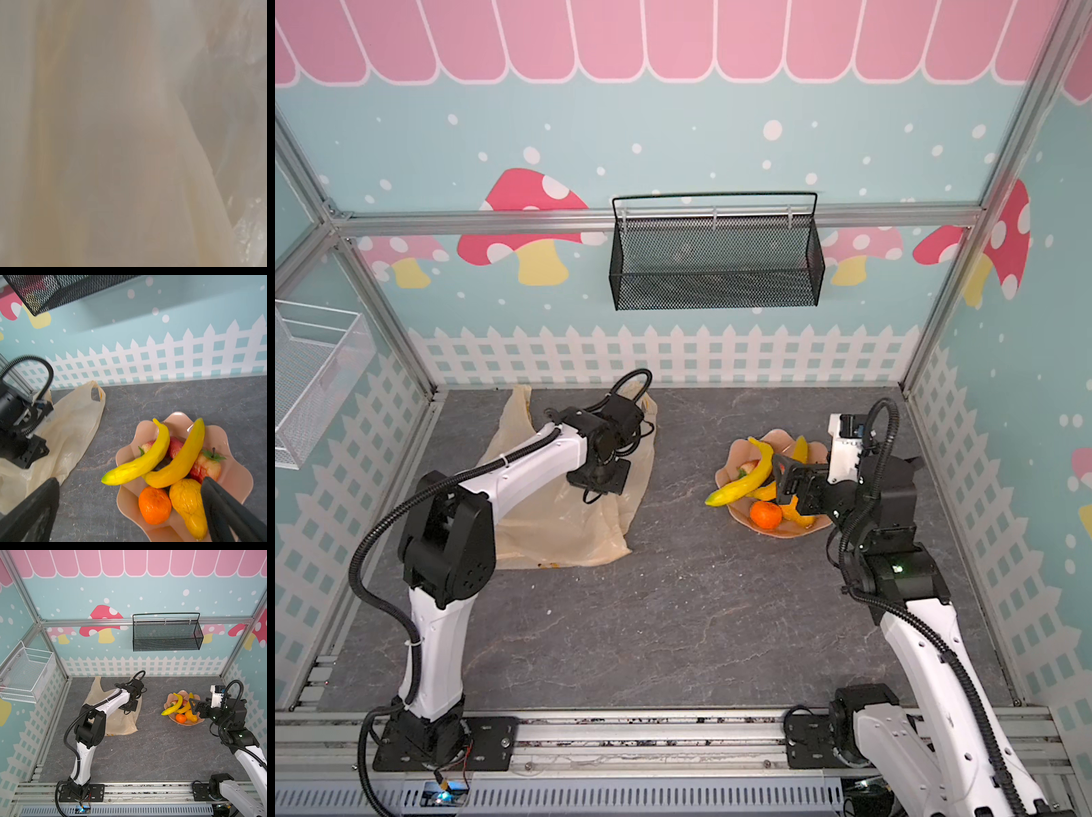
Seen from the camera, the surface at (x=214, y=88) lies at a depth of thirteen centimetres.
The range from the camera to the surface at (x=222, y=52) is thirteen centimetres.
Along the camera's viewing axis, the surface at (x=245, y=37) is twelve centimetres out.
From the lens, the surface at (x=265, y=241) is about thirteen centimetres away.
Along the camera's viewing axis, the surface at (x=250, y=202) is thirteen centimetres out.
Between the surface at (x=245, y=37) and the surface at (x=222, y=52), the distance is one centimetre.
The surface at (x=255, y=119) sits thirteen centimetres from the camera.
